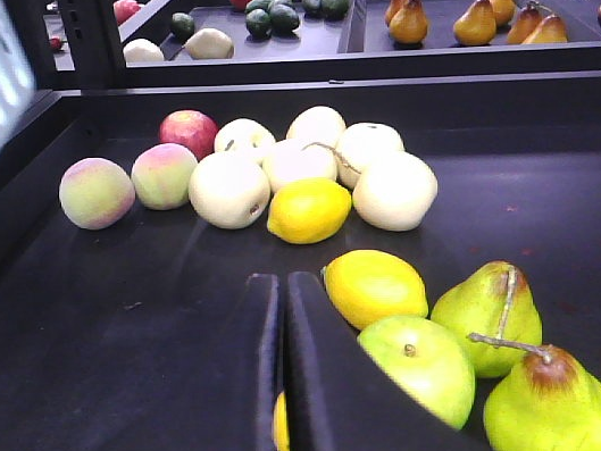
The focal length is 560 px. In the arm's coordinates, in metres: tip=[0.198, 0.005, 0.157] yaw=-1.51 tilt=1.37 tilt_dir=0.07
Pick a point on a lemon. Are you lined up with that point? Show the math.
Lemon: pixel (309, 209)
Where the gripper would land, going straight down: below the image
Error right in the image ≈ 0.031 m
Error up in the image ≈ 0.358 m
Image right, in the arm's axes = (cos(yaw), sin(yaw)) = (cos(-1.51), sin(-1.51)) = (0.061, -0.998)
Image up, in the arm's axes = (-sin(yaw), cos(yaw)) = (0.998, 0.061)
Move = error right * image right + error up * image up = 0.031 * (0.061, -0.998) + 0.358 * (0.998, 0.061) = (0.359, -0.009) m
Goal = tip + move = (0.198, 0.005) + (0.359, -0.009) = (0.557, -0.004) m
Distance to move = sqrt(0.359^2 + (-0.009)^2) = 0.359 m
Lined up (within 0.02 m)? 0.359 >= 0.02, so no
